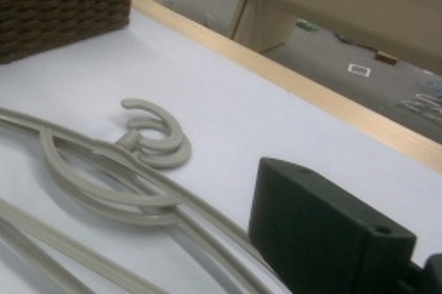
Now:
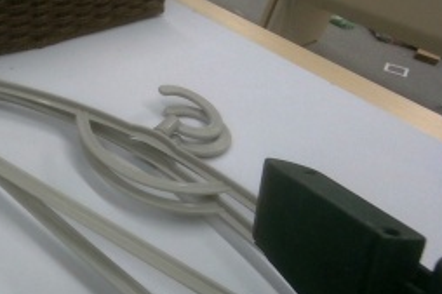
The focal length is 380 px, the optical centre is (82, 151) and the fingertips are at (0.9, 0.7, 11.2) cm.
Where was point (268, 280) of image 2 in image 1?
[224, 287]
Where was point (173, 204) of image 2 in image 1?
[134, 217]
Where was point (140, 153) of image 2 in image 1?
[102, 167]
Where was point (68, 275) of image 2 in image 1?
[32, 291]
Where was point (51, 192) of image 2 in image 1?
[14, 211]
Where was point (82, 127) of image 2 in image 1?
[46, 144]
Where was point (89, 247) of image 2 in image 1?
[51, 264]
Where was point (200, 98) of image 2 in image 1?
[162, 110]
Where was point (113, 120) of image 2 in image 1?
[76, 136]
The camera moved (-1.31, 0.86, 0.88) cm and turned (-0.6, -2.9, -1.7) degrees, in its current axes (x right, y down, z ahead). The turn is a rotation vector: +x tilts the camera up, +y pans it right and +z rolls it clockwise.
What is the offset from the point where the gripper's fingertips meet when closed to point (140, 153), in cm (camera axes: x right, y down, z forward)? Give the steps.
Same point in image 1: (102, 167)
Lens distortion: small
Corrected for the turn = (102, 167) rotated by (0.6, 2.9, 1.7) degrees = (121, 164)
Shift in x = 121 − 140 = -19 px
Pixels from centre = 121 − 82 = 39 px
Depth = (focal length × move right − pixels from centre × move ahead) / shift = (380 × (-1.31) − 39 × 0.88) / (-19) = (-497.8 − 34.32) / (-19) = -532.12 / (-19) = 28.0 cm
Right of the camera = (x − centre x) × depth / focal length = (140 − 82) × 28.0 / 380 = 4.3 cm
Down from the camera = (y − centre y) × depth / focal length = (153 − 151) × 28.0 / 380 = 0.1 cm
From the fingertips = (right, down, depth) − fingertips = (4.3, 0.1, 28.0) − (0.9, 0.7, 11.2) = (3.4, -0.6, 16.8) cm
Between the fingers? no
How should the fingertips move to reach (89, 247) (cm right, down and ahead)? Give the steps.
Same point in image 1: (51, 264)
Lens distortion: small
Corrected for the turn = (51, 264) rotated by (0.6, 2.9, 1.7) degrees = (67, 259)
Shift in x = 67 − 89 = -22 px
Pixels from centre = 67 − 82 = -15 px
Depth = (focal length × move right − pixels from centre × move ahead) / shift = (380 × (-1.31) − (-15) × 0.88) / (-22) = (-497.8 − (-13.2)) / (-22) = -484.6 / (-22) = 22.0 cm
Right of the camera = (x − centre x) × depth / focal length = (89 − 82) × 22.0 / 380 = 0.4 cm
Down from the camera = (y − centre y) × depth / focal length = (247 − 151) × 22.0 / 380 = 5.6 cm
From the fingertips = (right, down, depth) − fingertips = (0.4, 5.6, 22.0) − (0.9, 0.7, 11.2) = (-0.5, 4.9, 10.8) cm
Between the fingers? no
